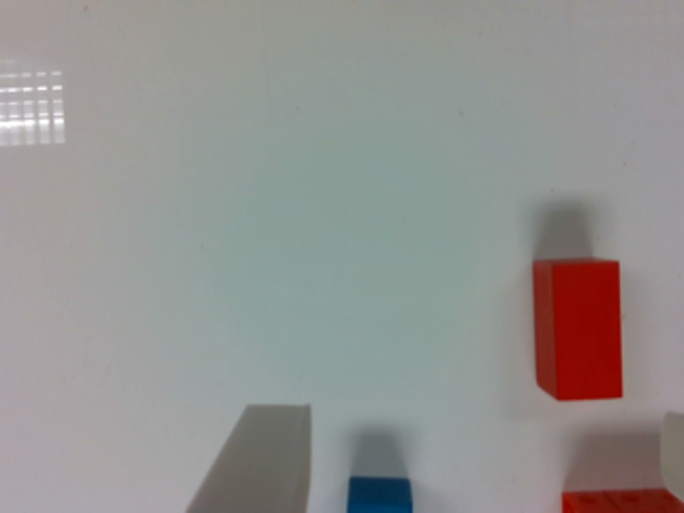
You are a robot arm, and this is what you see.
Input: Compute the depth of the spot at pixel (522, 50) in camera coordinates.
Output: 0.304 m
Input: Compute the depth of the spot at pixel (550, 22) in camera coordinates.
Output: 0.303 m
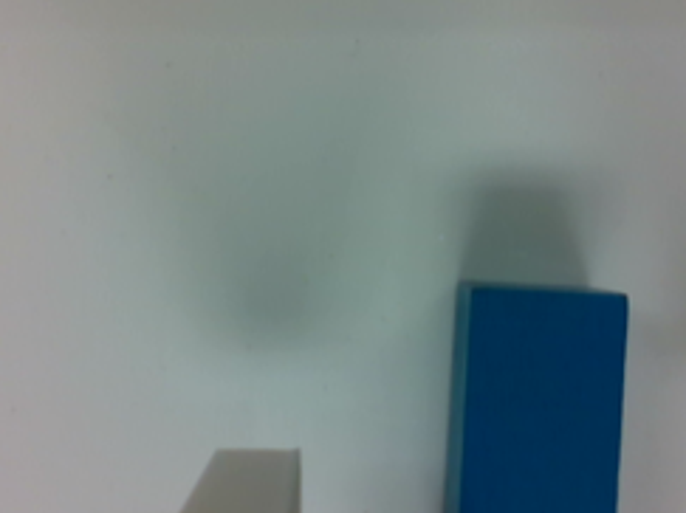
Input: Compute the depth of the spot at pixel (196, 108) in camera coordinates.
Output: 0.185 m
Input: Compute the depth of the spot at pixel (235, 508) in camera coordinates.
Output: 0.162 m
